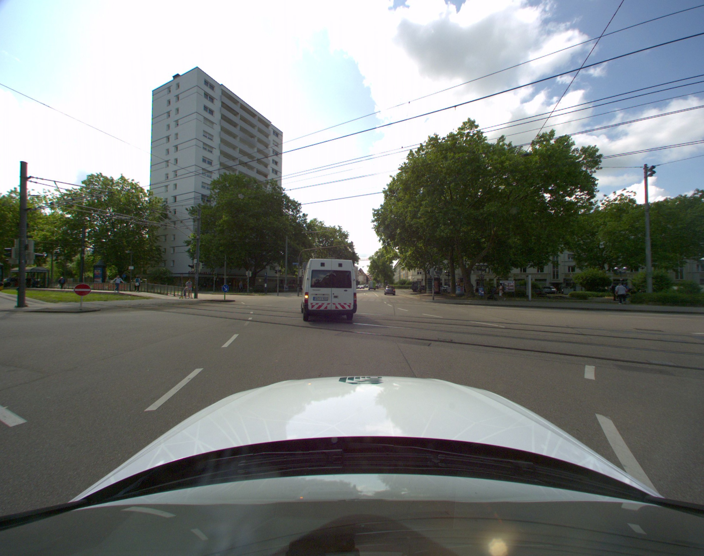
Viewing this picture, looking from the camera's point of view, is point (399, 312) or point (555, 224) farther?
point (555, 224)

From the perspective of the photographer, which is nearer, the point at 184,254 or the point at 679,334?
the point at 679,334

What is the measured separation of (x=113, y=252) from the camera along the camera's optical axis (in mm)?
47445

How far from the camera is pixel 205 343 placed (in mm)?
6429

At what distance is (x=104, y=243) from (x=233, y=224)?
25621mm

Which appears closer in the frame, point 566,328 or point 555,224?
point 566,328

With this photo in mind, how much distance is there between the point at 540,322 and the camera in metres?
10.1

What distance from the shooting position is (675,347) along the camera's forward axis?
19.8 feet

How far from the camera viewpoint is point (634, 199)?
42510 millimetres

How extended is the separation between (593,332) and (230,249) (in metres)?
44.1

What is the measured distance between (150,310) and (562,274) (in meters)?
81.6

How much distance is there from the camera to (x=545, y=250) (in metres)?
27.1

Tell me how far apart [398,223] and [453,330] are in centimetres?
2093

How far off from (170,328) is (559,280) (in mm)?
81322

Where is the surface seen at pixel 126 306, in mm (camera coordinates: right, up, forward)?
(-13445, -1756, 15347)

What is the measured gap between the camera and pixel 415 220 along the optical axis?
26.4 metres

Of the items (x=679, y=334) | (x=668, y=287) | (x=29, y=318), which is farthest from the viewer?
(x=668, y=287)

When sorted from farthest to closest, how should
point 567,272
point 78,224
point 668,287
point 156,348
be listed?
point 567,272
point 78,224
point 668,287
point 156,348

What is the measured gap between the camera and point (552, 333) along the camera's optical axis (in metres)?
7.58

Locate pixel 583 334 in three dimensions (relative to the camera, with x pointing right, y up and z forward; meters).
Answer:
(6.59, -1.66, 7.65)

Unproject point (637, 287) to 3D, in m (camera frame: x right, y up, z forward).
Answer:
(30.29, -1.15, 28.45)

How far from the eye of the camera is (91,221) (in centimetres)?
4799

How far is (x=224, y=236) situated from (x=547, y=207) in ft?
146
